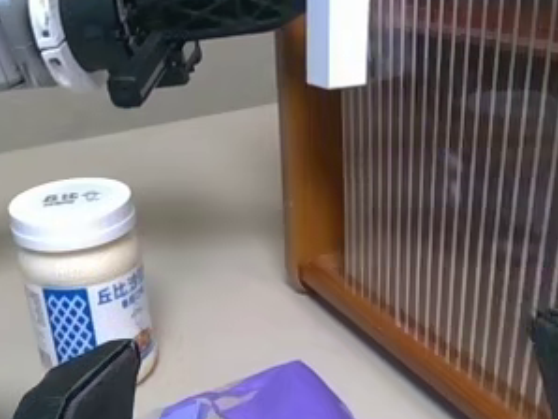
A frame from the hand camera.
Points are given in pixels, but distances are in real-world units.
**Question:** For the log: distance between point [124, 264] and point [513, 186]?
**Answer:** about 0.162 meters

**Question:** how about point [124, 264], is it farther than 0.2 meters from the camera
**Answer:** yep

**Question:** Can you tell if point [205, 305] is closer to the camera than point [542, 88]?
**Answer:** nope

